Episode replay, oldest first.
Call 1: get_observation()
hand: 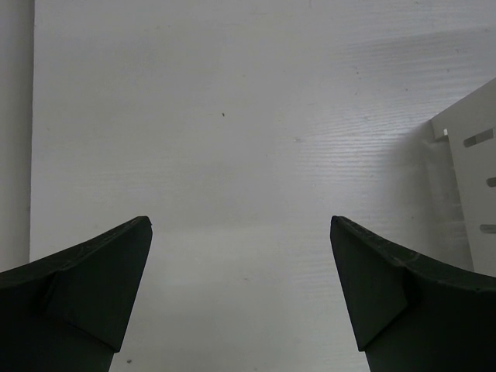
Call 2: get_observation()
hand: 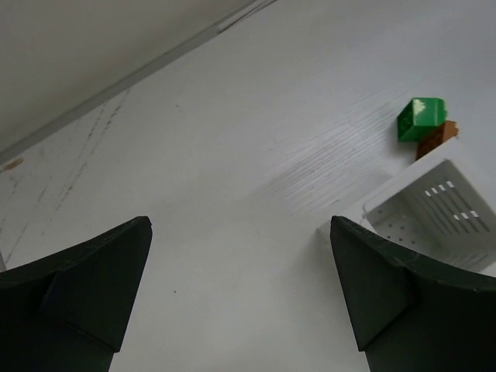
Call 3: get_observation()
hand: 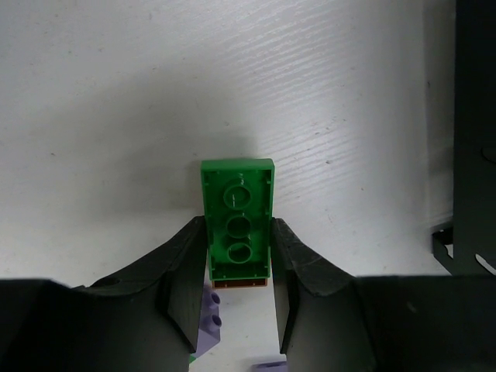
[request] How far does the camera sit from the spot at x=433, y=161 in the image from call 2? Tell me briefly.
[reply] Around 217 mm.
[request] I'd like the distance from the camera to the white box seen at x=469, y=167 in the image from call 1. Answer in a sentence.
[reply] The white box seen at x=469, y=167 in the image from call 1 sits about 211 mm away.
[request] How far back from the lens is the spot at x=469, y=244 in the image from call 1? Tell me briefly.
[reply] Maybe 225 mm.
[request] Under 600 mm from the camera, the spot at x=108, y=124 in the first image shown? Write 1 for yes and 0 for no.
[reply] 1
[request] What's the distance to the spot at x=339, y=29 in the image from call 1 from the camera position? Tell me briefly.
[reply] Roughly 273 mm from the viewpoint.
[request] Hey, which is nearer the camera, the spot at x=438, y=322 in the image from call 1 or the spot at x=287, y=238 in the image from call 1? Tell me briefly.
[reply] The spot at x=438, y=322 in the image from call 1.
